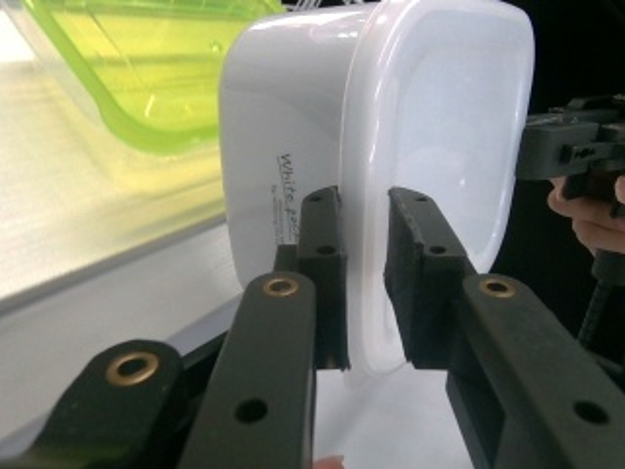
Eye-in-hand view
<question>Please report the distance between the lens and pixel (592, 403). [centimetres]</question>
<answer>Somewhere near 5cm.</answer>
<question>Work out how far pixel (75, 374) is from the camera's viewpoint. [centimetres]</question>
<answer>Roughly 32cm from the viewpoint.</answer>
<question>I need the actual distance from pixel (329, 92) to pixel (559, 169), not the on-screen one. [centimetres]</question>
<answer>Around 13cm, point to point.</answer>
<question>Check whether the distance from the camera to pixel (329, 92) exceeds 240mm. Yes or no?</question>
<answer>No.</answer>
